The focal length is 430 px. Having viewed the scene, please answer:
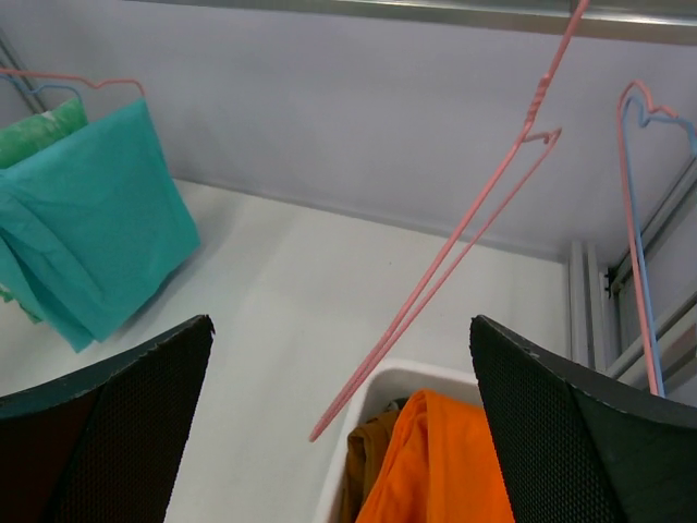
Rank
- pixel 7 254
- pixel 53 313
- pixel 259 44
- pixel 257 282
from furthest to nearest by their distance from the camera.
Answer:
pixel 257 282 > pixel 259 44 > pixel 53 313 > pixel 7 254

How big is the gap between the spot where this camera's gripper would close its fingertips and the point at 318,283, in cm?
57.9

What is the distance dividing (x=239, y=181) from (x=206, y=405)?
478 millimetres

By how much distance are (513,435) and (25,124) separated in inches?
27.16

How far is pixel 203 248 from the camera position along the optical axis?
2.587 feet

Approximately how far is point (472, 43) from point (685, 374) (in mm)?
442

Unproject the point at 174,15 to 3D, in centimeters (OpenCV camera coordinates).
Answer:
(-26.9, -38.6, 65.4)

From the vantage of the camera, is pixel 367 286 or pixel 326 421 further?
pixel 367 286

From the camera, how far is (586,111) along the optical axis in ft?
1.838

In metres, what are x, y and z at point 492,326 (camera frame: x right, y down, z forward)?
(0.045, 0.019, 0.132)

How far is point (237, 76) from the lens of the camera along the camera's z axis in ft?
2.302

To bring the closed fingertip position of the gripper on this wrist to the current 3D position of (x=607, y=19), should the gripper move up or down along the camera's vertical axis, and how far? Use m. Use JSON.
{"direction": "up", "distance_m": 0.297}

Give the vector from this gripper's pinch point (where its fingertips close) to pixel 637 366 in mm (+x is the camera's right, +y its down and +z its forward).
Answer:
(282, 78, 257)

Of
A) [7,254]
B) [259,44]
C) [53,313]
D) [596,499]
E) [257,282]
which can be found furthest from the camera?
[257,282]

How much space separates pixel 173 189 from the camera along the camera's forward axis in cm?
65.2

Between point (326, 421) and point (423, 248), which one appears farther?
point (423, 248)

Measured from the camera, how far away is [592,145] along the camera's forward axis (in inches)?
23.27

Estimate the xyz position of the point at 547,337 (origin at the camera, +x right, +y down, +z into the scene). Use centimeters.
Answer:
(30.0, 10.9, 64.0)

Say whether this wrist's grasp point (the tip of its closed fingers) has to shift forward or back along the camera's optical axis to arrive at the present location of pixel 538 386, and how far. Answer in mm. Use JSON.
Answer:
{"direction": "back", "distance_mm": 51}

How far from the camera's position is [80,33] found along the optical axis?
0.740 meters

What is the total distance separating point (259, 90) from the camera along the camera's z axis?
0.709 m

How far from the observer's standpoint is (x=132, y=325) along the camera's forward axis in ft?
2.262

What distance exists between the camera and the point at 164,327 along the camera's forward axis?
2.247 ft

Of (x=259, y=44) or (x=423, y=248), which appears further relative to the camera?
(x=423, y=248)

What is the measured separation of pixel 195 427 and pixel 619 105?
70.0 centimetres

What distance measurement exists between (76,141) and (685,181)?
79.0 centimetres

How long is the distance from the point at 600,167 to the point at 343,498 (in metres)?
0.560
